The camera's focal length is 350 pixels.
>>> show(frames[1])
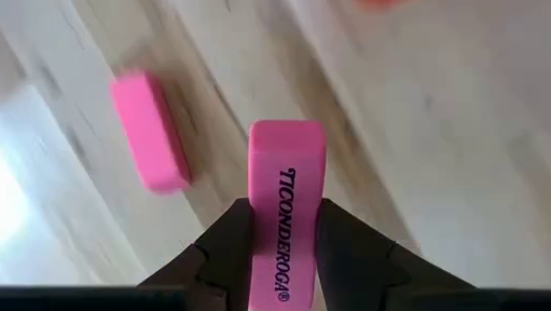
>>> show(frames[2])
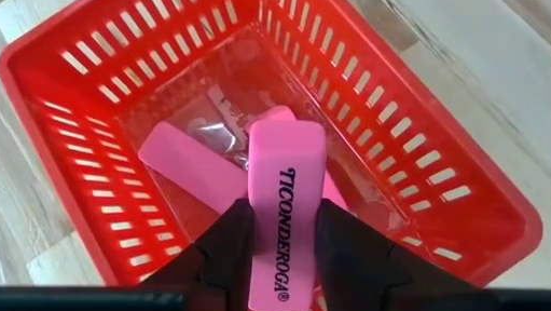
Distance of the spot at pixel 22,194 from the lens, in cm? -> 16.7 cm
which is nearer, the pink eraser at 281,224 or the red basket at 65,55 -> the pink eraser
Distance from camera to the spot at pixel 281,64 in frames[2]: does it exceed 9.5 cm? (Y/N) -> Y
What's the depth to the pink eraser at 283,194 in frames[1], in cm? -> 9.3 cm
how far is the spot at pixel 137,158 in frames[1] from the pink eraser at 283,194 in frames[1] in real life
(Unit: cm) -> 9.6 cm
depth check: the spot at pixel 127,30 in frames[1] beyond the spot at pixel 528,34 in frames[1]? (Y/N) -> Y
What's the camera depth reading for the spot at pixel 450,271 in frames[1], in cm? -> 16.0 cm
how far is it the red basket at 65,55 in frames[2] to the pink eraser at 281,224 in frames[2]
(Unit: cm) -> 11.2 cm
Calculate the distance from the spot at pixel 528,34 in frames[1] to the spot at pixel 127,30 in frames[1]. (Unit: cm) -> 16.8 cm
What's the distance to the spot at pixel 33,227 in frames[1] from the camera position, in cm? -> 19.2 cm
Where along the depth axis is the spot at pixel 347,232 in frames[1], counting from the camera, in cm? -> 8.2 cm
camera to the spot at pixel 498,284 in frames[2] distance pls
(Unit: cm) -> 15.0 cm
